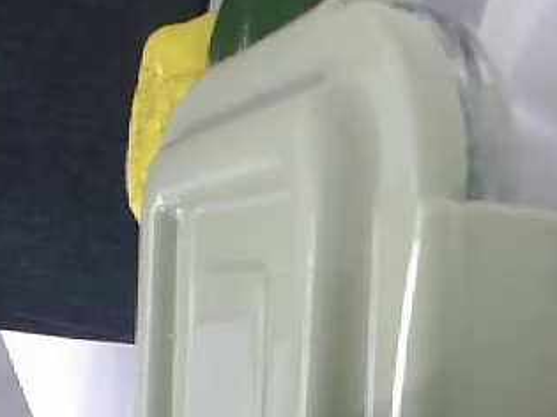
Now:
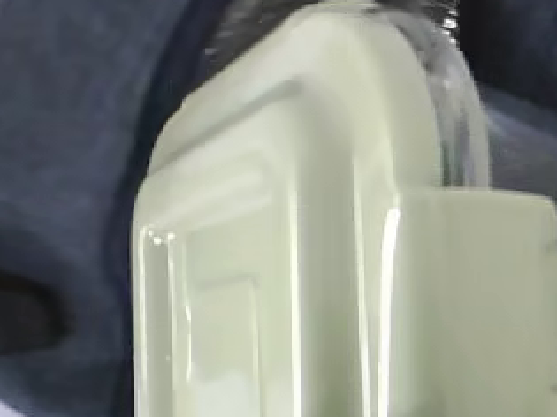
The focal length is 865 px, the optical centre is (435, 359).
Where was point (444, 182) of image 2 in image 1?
moved
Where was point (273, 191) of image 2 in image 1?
moved
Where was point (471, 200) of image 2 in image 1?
moved
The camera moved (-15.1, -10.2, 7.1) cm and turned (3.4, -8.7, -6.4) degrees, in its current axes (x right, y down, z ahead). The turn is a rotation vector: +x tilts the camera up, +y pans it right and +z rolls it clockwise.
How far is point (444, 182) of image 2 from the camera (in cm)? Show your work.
In image 1: it moved, so can't triangulate
Depth by eye ~ 9.5 cm
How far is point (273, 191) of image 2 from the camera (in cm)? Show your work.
In image 1: it moved, so can't triangulate
Depth by eye ~ 10.6 cm
